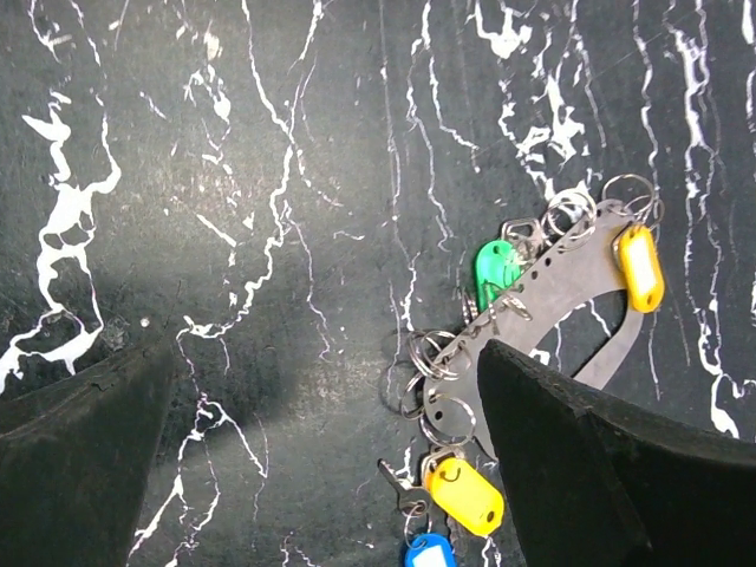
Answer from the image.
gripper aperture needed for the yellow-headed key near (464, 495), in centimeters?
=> 2.2 centimetres
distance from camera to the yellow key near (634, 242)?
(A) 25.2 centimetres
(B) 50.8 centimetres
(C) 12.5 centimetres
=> (A) 25.2 centimetres
